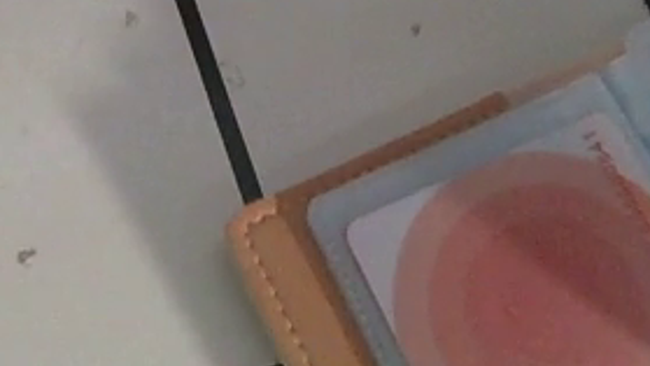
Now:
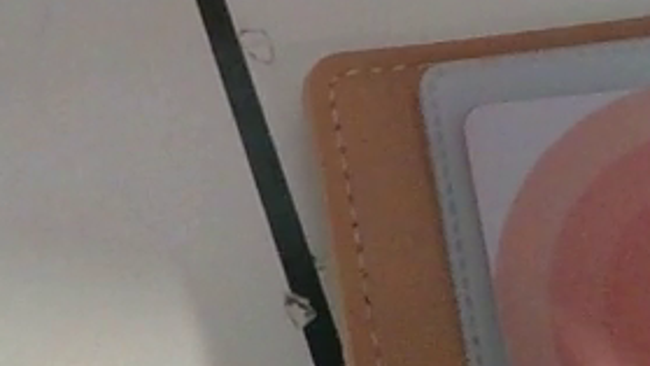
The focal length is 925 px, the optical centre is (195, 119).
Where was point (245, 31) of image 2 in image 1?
[223, 64]
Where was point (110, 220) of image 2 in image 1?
[129, 189]
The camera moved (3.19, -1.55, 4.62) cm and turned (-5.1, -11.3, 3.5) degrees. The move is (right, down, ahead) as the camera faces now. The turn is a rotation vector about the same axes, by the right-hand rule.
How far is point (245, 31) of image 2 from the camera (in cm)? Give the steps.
Same point in image 1: (223, 64)
Lens distortion: small
Without the rotation = (223, 64) rotated by (5.1, 11.3, -3.5) degrees = (404, -29)
Parallax in x = 404 − 245 = 159 px
Pixels from centre = 404 − 195 = 209 px
Depth = (focal length × move right − pixels from centre × move ahead) ÷ parallax = (925 × 3.19 − 209 × 4.62) ÷ 159 = (2950.75 − 965.58) ÷ 159 = 1985.17 ÷ 159 = 12.5 cm
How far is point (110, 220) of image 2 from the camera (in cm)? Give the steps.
Same point in image 1: (129, 189)
Lens distortion: small
Without the rotation = (129, 189) rotated by (5.1, 11.3, -3.5) degrees = (314, 105)
Parallax in x = 314 − 110 = 204 px
Pixels from centre = 314 − 195 = 119 px
Depth = (focal length × move right − pixels from centre × move ahead) ÷ parallax = (925 × 3.19 − 119 × 4.62) ÷ 204 = (2950.75 − 549.78) ÷ 204 = 2400.97 ÷ 204 = 11.8 cm
